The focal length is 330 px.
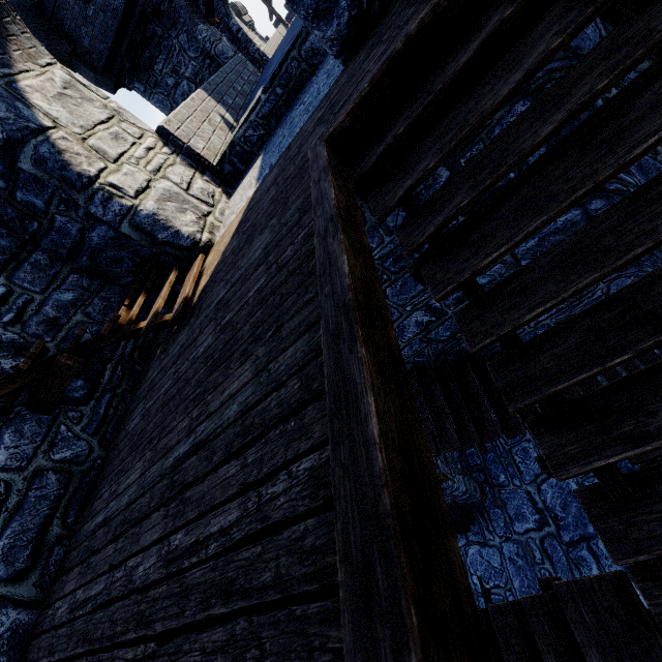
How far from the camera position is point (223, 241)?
4375mm

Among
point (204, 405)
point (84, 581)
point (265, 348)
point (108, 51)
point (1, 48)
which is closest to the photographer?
point (265, 348)

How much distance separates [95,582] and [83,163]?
439 cm

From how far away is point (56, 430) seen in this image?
3.69 metres

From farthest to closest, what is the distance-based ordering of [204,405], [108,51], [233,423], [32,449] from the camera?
1. [108,51]
2. [32,449]
3. [204,405]
4. [233,423]

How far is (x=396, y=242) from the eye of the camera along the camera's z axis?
5.14 meters

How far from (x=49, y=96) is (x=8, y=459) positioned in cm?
446

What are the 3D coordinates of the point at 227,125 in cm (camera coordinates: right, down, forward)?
(-238, -470, 757)

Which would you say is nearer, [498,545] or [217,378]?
[217,378]

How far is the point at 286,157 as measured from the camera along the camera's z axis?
12.3 ft

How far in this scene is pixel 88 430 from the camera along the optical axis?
3.89 m

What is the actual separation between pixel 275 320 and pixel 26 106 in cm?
471

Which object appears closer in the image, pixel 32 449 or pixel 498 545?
pixel 32 449

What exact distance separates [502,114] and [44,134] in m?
5.43

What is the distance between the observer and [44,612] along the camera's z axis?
8.91 feet

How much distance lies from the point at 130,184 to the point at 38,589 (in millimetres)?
4502

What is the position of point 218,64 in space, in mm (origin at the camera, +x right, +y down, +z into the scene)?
(-4297, -10197, 12672)

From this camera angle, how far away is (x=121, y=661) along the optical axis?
55.6 inches

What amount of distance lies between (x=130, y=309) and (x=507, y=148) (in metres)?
4.35

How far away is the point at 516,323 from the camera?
183cm

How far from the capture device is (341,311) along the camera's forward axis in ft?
3.98

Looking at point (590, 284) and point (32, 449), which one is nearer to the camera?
point (590, 284)

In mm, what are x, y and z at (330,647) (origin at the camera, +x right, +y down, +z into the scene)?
(-1, 705, 739)
